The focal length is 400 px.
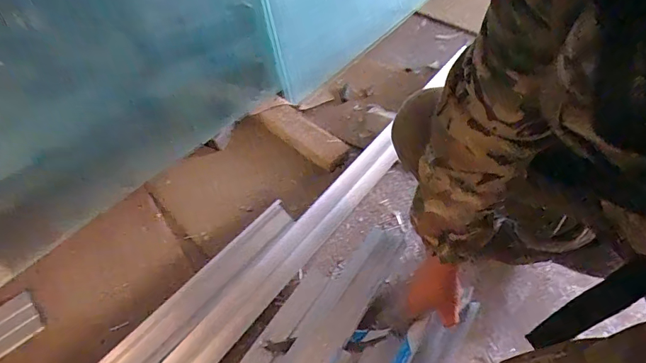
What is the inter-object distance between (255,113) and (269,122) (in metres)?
0.044

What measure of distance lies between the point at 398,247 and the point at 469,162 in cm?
42.9

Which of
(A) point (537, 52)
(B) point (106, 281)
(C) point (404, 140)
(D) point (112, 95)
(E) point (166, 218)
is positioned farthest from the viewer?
(D) point (112, 95)

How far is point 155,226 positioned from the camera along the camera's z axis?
0.847 m

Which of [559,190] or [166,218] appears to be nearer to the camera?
[559,190]

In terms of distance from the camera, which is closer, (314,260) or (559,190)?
(559,190)

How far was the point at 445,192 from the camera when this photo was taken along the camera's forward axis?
1.587 feet

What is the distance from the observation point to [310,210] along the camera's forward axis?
0.827 meters

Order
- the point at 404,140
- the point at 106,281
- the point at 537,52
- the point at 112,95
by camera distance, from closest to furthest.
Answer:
the point at 537,52
the point at 404,140
the point at 106,281
the point at 112,95

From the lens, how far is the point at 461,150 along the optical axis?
1.449ft

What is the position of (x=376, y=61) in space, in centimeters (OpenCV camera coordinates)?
(15.7, -35.2, 117.0)

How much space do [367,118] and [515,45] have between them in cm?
72.5

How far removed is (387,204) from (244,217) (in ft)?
1.056

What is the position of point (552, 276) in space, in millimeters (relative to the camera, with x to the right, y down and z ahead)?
(462, 190, 803)

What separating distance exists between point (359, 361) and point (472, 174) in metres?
0.380

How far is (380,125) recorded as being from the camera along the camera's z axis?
103.6 cm

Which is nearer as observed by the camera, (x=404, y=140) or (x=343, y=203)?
(x=404, y=140)

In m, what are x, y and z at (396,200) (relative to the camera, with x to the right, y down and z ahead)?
(0.166, 0.044, 0.905)

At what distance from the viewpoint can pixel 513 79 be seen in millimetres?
336

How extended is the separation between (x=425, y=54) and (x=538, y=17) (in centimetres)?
96.8

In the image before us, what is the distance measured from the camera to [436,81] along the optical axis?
3.405ft

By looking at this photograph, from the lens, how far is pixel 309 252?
0.812 meters

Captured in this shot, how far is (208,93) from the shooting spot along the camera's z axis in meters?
1.156
